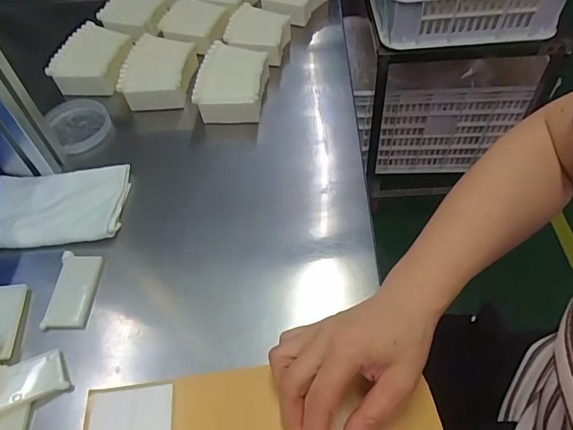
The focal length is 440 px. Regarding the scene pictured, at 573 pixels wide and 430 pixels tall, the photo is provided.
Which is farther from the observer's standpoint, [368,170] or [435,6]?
[368,170]

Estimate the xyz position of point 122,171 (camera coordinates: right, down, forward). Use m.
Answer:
(-0.189, -0.050, 0.509)

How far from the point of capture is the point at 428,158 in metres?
1.220

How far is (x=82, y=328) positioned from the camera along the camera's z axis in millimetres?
405

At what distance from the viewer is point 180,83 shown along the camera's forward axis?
572mm

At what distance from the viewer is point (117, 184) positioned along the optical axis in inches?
19.54

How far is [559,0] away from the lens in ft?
2.593

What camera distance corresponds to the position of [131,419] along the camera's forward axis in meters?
0.349

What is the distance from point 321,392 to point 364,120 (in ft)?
3.023

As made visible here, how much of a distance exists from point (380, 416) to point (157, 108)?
46.2 centimetres

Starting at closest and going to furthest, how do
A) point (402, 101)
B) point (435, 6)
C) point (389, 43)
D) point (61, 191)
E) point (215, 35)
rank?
point (61, 191) < point (215, 35) < point (435, 6) < point (389, 43) < point (402, 101)

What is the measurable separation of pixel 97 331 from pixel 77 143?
0.881 feet

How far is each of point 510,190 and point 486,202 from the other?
23 millimetres

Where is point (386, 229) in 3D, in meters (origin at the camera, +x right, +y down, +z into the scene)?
(0.276, 0.041, 1.217)

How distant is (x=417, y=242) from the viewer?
15.24 inches

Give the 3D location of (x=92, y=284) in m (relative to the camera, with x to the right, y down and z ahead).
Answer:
(-0.191, 0.068, 0.434)

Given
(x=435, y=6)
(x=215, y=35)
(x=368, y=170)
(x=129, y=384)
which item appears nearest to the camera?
(x=129, y=384)

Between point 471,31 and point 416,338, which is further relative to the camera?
point 471,31

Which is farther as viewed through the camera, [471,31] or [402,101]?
[402,101]

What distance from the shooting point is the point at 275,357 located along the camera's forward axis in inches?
13.45

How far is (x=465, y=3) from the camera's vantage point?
31.83 inches

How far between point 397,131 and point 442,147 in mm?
138

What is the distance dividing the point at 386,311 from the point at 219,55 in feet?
1.384
